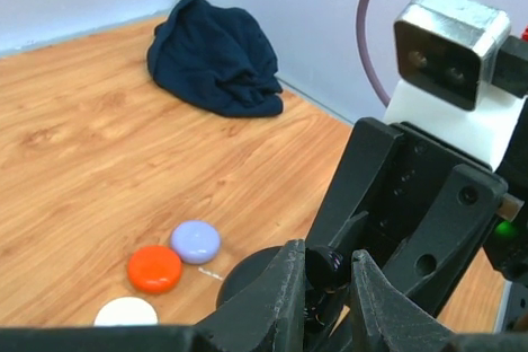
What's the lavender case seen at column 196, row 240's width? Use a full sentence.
In reality, the lavender case seen at column 196, row 240 is 4.8 cm wide.
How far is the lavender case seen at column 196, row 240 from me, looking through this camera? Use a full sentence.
By my estimate, the lavender case seen at column 196, row 240 is 44.2 cm from the camera.
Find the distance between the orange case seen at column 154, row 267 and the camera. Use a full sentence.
The orange case seen at column 154, row 267 lies at roughly 40.7 cm from the camera.
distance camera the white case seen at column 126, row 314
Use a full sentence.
The distance between the lens and the white case seen at column 126, row 314 is 36.7 cm.
